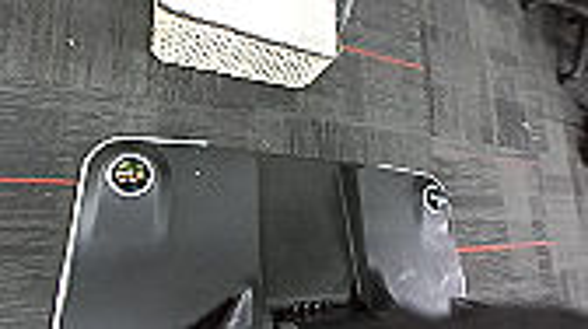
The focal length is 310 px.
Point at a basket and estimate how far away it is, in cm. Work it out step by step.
Location: (246, 40)
Opposite edges: (152, 43), (337, 43)
Span in pixels = 337 - 152 = 185 px
Actual span ≈ 40.2 cm
Distance from the camera = focal length × actual span / span in pixels = 310 × 40.2 / 185 = 67.4 cm
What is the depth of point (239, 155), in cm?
47.5
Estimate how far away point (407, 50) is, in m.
1.08
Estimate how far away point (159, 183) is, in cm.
40.9
